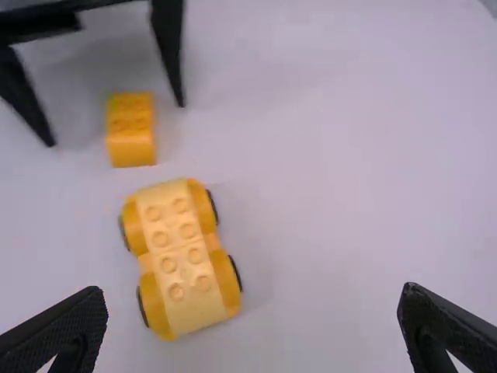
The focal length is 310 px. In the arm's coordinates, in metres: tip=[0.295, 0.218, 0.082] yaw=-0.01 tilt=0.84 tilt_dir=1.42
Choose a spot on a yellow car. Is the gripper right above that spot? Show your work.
Yellow car: pixel (189, 291)
Where the gripper would land: (229, 305)
Error right in the image: about -0.022 m
Error up in the image: about 0.008 m
Image right, in the arm's axes = (cos(yaw), sin(yaw)) = (cos(-0.01), sin(-0.01)) = (1.000, -0.010)
Image up, in the arm's axes = (-sin(yaw), cos(yaw)) = (0.010, 1.000)
Move = error right * image right + error up * image up = -0.022 * (1.000, -0.010) + 0.008 * (0.010, 1.000) = (-0.022, 0.008) m
Goal = tip + move = (0.295, 0.218) + (-0.022, 0.008) = (0.273, 0.226) m
Length of the move = sqrt((-0.022)^2 + 0.008^2) = 0.023 m
Lined up (within 0.02 m)? 0.023 >= 0.02, so no
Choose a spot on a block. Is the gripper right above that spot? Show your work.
Block: pixel (130, 139)
Where the gripper would land: (229, 305)
Error right in the image: about -0.070 m
Error up in the image: about 0.109 m
Image right, in the arm's axes = (cos(yaw), sin(yaw)) = (cos(-0.01), sin(-0.01)) = (1.000, -0.010)
Image up, in the arm's axes = (-sin(yaw), cos(yaw)) = (0.010, 1.000)
Move = error right * image right + error up * image up = -0.070 * (1.000, -0.010) + 0.109 * (0.010, 1.000) = (-0.069, 0.110) m
Goal = tip + move = (0.295, 0.218) + (-0.069, 0.110) = (0.226, 0.328) m
Length of the move = sqrt((-0.069)^2 + 0.110^2) = 0.130 m
Lined up (within 0.02 m)? 0.130 >= 0.02, so no
